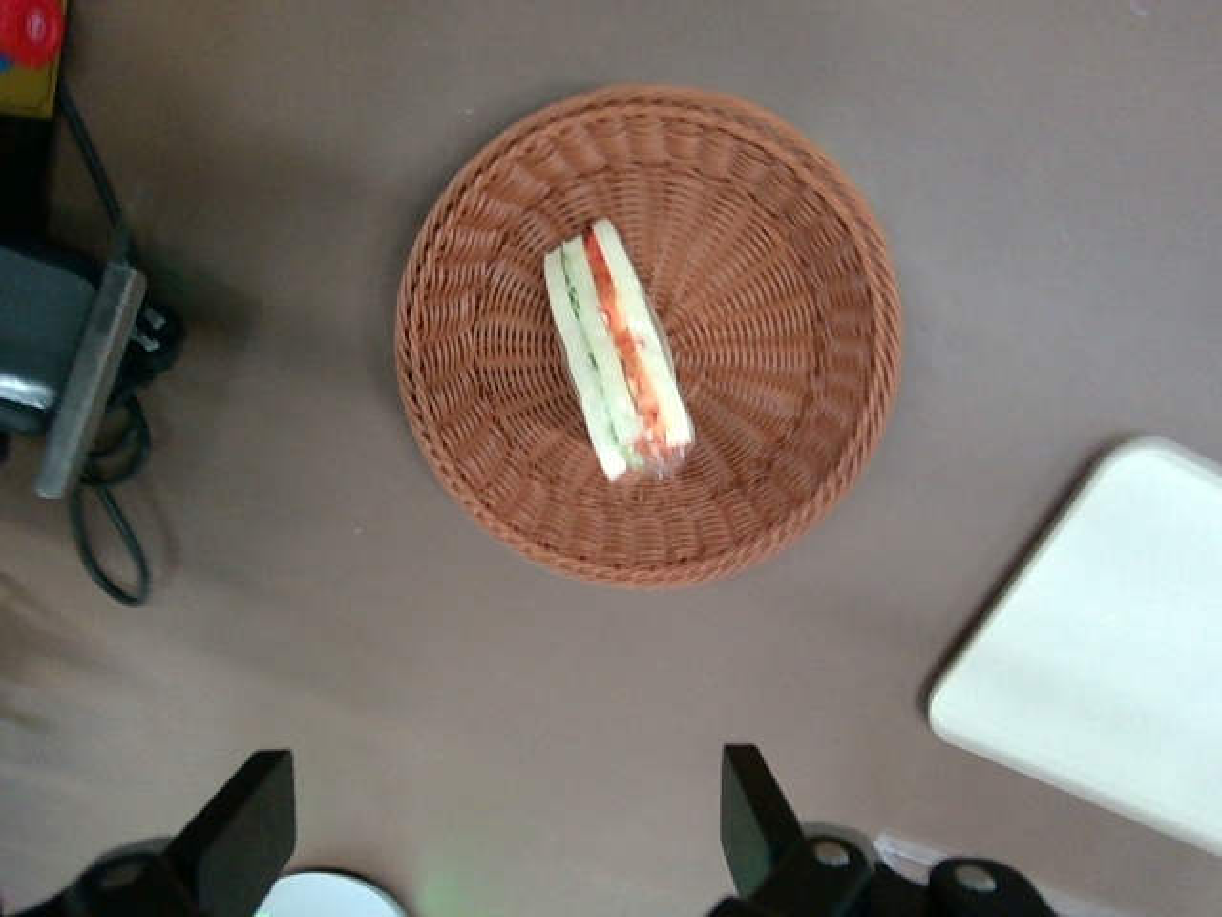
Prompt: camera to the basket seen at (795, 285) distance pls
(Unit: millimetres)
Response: approx. 461 mm

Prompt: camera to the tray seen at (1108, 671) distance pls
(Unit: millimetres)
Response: approx. 564 mm

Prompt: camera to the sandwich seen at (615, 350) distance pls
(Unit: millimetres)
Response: approx. 395 mm

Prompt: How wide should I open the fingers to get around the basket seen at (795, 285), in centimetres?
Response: approx. 29.3 cm

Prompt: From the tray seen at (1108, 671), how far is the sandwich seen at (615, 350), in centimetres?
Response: approx. 46.8 cm

